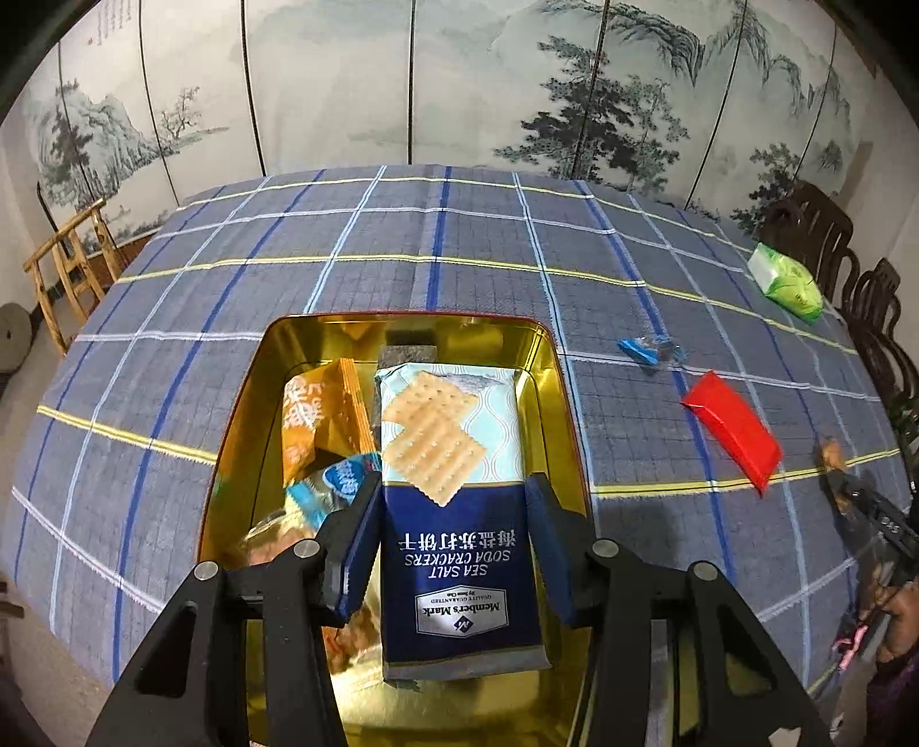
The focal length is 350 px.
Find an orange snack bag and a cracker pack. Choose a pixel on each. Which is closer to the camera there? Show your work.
Orange snack bag: at (323, 411), depth ≈ 18.0 cm
Cracker pack: at (460, 613), depth ≈ 8.7 cm
Compare the depths: 8.7 < 18.0
Answer: cracker pack
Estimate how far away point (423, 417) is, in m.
0.113
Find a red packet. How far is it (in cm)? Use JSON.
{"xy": [713, 400], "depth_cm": 23.2}
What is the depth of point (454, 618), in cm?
8.7
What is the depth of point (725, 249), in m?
0.435
